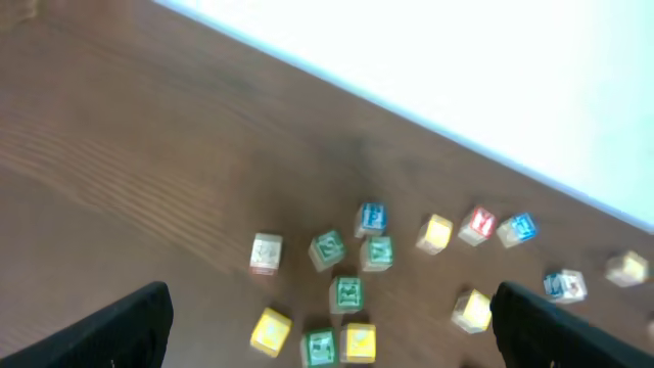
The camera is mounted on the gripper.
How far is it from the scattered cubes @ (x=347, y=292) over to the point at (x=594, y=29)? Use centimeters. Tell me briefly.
Straight line: 41 centimeters.
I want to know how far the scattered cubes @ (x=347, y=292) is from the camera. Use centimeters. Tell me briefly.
Somewhere near 36 centimeters.
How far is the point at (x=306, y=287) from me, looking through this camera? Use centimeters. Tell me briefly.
Somewhere near 39 centimeters.
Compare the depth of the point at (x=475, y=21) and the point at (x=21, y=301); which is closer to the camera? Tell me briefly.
Should be the point at (x=21, y=301).
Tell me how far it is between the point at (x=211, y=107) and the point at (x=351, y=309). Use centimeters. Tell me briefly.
roughly 34 centimeters
